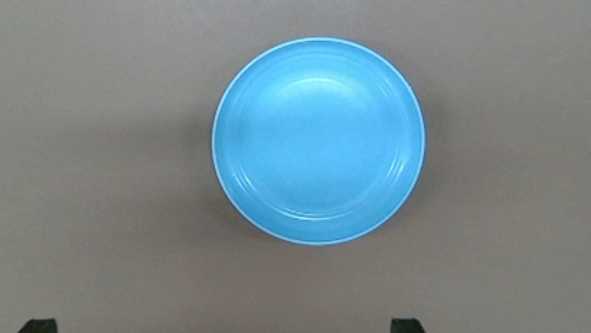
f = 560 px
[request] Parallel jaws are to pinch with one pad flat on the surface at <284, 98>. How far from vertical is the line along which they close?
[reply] 1°
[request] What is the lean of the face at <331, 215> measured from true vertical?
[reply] 58°
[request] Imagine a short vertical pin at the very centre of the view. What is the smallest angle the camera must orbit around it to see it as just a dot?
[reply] 15°
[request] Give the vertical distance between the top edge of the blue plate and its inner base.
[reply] 2.1 centimeters
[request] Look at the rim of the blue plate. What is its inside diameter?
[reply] 18.5 centimeters
